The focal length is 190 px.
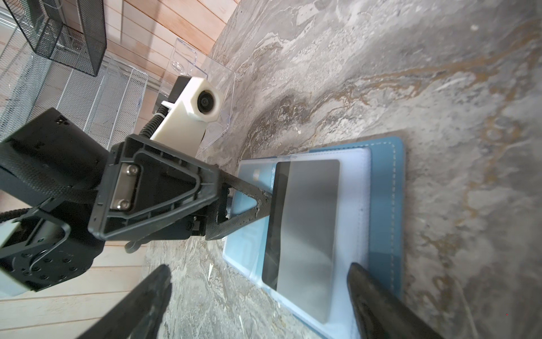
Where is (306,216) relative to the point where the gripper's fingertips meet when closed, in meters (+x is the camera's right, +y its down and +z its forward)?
(0.032, -0.020, 0.026)

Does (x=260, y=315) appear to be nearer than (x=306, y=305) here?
No

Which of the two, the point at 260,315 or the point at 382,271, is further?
the point at 260,315

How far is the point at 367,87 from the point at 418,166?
0.057 meters

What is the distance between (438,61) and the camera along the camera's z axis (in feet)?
0.306

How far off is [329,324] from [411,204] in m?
0.069

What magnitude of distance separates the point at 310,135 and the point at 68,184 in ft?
0.626

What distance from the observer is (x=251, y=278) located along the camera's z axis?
151 millimetres

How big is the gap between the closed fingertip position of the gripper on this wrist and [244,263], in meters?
0.073

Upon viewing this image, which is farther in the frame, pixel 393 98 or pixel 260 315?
pixel 260 315

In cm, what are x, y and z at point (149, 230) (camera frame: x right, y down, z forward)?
(-6.5, 3.6, 11.4)

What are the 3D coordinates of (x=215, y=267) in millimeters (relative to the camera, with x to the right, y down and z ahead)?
(-51, 114, 228)

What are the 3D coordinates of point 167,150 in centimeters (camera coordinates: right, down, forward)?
(-5.7, -0.9, 12.0)

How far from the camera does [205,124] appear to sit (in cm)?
17.9

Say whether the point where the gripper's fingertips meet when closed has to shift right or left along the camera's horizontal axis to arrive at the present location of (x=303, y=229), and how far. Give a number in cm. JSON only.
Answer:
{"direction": "right", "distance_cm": 3.0}

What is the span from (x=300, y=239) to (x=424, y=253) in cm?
6.0

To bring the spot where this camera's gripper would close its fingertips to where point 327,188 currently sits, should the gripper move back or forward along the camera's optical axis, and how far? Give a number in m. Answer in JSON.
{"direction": "forward", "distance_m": 0.018}

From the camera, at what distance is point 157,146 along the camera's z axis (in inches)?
4.81

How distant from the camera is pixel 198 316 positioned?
232 millimetres

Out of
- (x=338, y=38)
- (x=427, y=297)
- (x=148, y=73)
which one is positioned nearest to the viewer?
(x=427, y=297)

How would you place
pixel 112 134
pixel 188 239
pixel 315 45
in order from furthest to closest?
pixel 112 134, pixel 188 239, pixel 315 45

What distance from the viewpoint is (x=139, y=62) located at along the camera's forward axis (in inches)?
27.63

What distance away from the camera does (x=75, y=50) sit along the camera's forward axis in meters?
0.561

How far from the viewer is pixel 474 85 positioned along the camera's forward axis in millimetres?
81

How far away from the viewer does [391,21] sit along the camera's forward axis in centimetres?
11.7

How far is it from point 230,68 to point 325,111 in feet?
0.890

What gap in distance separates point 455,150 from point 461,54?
1.68 inches
